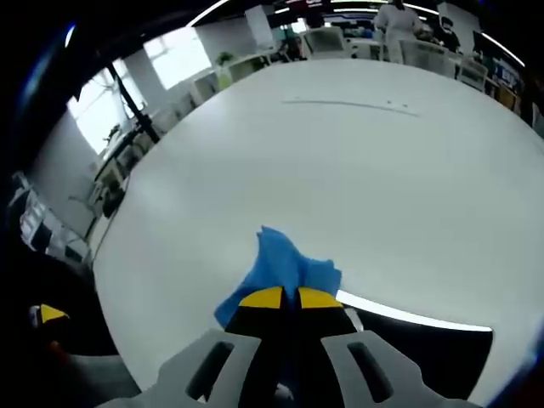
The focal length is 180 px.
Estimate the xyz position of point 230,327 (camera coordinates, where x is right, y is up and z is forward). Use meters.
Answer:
(-0.022, -0.052, 0.064)

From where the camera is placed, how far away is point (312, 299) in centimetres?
8.9

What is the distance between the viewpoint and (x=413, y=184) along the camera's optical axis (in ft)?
0.512

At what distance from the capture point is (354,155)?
20.3cm

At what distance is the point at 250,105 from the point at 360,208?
38.9 cm

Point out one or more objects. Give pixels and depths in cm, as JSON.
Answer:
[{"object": "blue cleaning cloth", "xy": [280, 268], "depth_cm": 11.5}]

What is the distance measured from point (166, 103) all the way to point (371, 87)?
15.339 ft

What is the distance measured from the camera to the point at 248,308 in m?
0.079

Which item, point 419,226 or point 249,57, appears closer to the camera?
point 419,226

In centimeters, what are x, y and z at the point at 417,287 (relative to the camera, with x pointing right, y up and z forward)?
(11.0, -6.4, 10.3)

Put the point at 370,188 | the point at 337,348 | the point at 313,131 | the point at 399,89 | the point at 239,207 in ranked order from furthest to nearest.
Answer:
the point at 399,89 → the point at 313,131 → the point at 239,207 → the point at 370,188 → the point at 337,348

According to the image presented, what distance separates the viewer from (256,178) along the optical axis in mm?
222

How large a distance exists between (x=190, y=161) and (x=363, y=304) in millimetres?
349

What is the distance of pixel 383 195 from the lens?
0.160 m

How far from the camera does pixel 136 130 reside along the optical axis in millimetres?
519

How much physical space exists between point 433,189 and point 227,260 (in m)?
0.233

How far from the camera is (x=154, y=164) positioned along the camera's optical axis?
0.386 metres

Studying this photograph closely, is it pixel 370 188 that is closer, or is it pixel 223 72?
pixel 370 188
